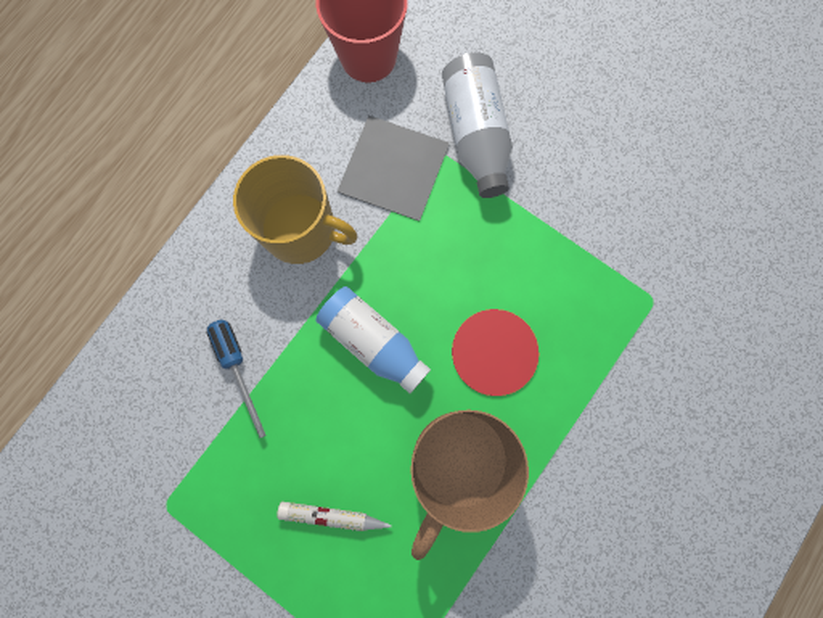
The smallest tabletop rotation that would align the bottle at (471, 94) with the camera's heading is 10°.
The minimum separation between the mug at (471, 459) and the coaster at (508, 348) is 2.2 centimeters.
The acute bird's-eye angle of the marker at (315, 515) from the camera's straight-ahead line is 82°.
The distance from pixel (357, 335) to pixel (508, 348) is 15.1 centimeters.
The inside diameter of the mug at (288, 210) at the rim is 7.7 centimeters.
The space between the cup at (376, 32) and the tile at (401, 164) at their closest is 3.9 centimeters.
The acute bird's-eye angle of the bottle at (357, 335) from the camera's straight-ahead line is 49°.
